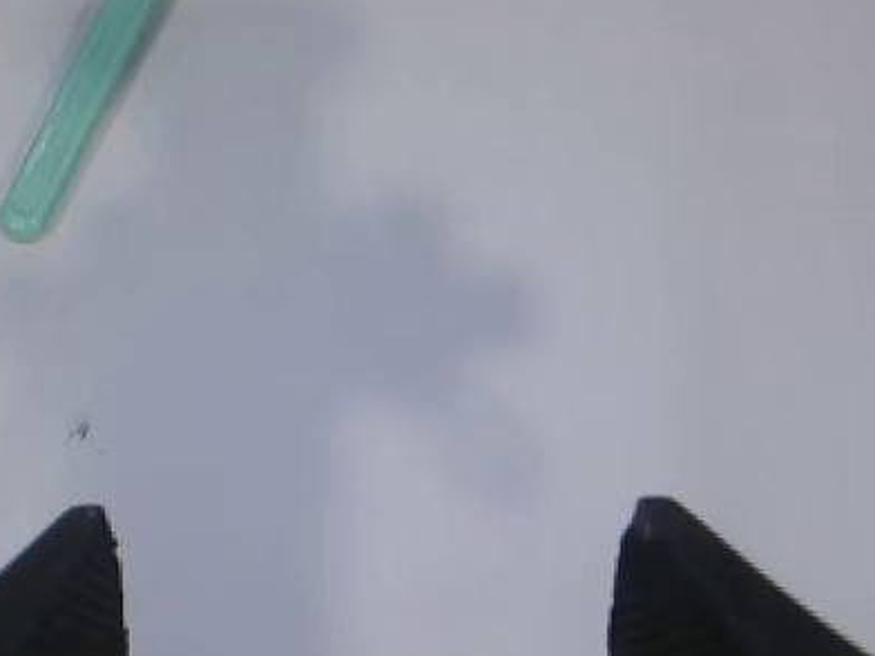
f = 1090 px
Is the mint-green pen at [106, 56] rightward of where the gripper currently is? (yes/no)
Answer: no
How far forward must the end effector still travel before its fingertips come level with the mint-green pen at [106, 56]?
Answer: Approx. 26.1 cm.
